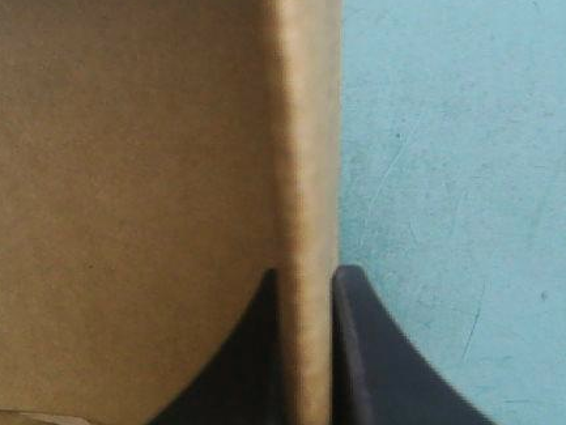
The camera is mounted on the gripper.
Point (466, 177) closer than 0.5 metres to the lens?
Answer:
Yes.
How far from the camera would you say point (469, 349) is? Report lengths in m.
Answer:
0.350 metres.
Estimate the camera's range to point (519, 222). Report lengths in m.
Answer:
0.359 metres.
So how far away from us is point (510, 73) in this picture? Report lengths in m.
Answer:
0.372 metres.
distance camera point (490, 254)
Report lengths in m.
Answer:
0.357 metres.
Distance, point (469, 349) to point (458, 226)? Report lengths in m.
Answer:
0.065 metres.
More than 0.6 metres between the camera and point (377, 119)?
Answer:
No.
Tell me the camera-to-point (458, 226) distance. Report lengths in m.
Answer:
0.360 metres.
